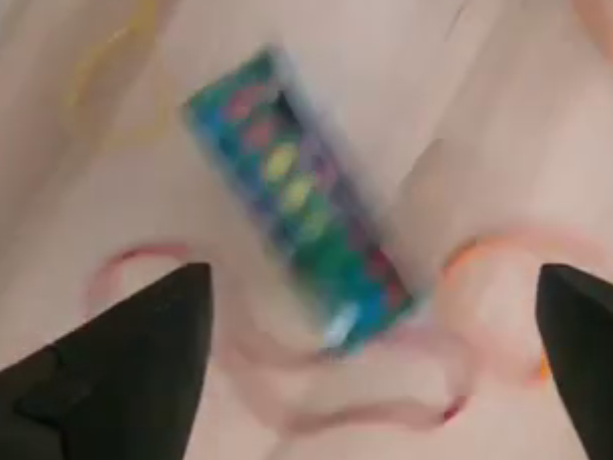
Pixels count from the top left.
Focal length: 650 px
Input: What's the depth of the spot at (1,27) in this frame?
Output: About 9.5 inches.
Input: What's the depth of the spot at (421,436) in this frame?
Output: About 10.1 inches.
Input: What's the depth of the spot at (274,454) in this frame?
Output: About 10.0 inches.
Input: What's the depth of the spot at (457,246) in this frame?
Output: About 10.0 inches.
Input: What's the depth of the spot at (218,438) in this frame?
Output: About 10.0 inches.
